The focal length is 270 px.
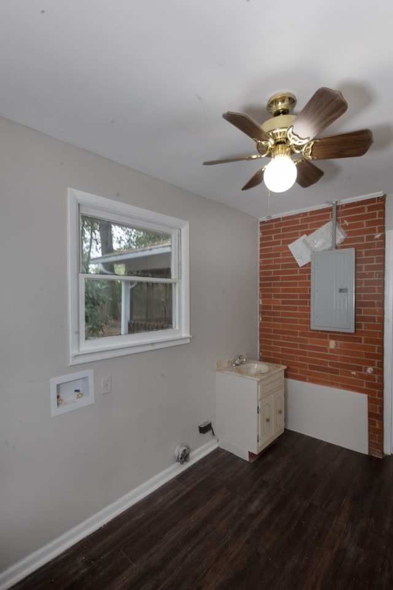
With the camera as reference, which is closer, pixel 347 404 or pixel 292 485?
pixel 292 485

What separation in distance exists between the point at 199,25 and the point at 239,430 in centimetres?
286

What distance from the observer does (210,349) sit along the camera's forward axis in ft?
9.09

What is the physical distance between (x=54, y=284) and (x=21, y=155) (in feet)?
2.47

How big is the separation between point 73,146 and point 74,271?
0.82m

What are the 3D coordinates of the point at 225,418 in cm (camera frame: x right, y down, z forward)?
(29, 126, 276)

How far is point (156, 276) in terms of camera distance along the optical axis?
2.36 metres

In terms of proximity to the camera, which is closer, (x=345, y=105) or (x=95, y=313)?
(x=345, y=105)

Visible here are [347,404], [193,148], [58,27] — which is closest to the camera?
[58,27]

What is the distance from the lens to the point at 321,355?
296 cm

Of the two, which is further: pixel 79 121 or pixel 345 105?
pixel 79 121

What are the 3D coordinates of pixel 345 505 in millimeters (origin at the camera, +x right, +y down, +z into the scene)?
(1124, 1590, 2047)

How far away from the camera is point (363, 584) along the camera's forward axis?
1494 mm

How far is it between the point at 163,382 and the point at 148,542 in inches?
40.2

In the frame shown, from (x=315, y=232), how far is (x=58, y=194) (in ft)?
8.28

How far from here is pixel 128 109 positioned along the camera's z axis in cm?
142

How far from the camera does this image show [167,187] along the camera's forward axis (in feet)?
7.74

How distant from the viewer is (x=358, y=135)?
127cm

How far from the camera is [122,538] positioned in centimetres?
177

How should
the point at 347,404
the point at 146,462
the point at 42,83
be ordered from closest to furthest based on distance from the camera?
the point at 42,83, the point at 146,462, the point at 347,404

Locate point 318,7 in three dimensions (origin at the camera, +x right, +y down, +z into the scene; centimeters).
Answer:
(41, -97, 91)

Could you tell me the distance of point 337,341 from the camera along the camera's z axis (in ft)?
9.38

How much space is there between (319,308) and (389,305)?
0.61 meters
